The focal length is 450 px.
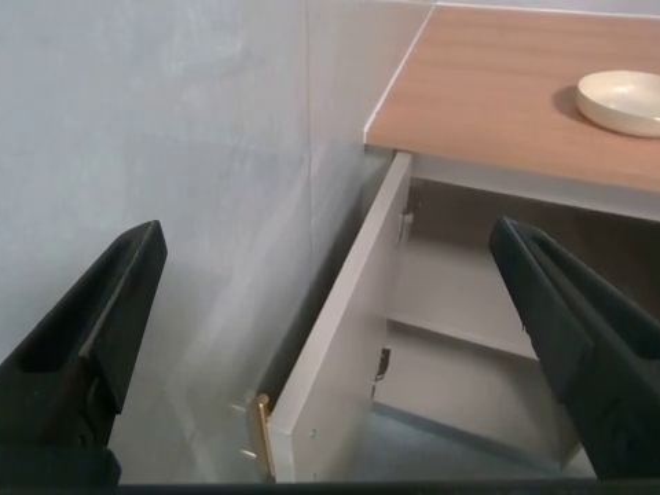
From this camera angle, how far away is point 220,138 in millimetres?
210

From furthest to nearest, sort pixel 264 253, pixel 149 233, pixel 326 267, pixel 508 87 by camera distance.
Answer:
pixel 508 87, pixel 326 267, pixel 264 253, pixel 149 233

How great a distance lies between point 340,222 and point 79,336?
43.2cm

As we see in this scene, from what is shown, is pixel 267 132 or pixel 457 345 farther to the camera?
pixel 457 345

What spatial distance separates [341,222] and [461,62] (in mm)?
390

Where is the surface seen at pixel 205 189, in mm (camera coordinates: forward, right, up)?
(208, -60, 28)

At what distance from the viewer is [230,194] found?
234mm

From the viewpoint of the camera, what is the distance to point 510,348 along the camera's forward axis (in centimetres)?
76.1

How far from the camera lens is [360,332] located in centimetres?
46.1

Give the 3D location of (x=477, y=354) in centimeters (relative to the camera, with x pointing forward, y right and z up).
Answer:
(106.2, 34.4, -25.0)

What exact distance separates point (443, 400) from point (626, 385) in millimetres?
985

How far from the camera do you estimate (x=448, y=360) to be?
3.451 feet

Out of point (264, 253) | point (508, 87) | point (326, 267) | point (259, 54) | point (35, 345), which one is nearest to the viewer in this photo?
point (35, 345)

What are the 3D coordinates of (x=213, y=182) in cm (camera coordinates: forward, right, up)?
(21.4, -5.7, 3.2)

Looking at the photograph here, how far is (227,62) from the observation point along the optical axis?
201 millimetres

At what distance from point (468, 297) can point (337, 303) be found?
56.6 cm

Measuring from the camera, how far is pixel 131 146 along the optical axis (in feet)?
0.50

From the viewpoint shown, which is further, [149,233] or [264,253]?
[264,253]

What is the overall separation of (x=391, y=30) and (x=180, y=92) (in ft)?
1.41

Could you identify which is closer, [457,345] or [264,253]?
[264,253]

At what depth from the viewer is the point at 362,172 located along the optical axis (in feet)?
1.84

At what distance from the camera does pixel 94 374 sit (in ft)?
0.26

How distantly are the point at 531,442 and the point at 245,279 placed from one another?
896mm
